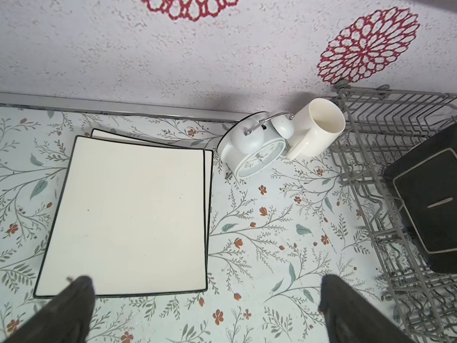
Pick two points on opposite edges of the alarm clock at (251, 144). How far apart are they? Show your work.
Actual size ≈ 12.5 cm
Endpoints: (227, 165), (289, 113)
Size in pixels = √((289 - 227)² + (165 - 113)²) = 81 px
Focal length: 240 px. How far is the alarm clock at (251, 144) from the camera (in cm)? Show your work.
Depth = focal length · actual size / size in pixels = 240 · 12.5 / 81 = 37.0 cm
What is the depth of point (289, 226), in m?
0.427
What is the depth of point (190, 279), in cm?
35.5
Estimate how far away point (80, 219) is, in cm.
35.5
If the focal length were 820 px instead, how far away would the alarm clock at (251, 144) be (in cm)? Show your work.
Depth = focal length · actual size / size in pixels = 820 · 12.5 / 81 = 126.5 cm
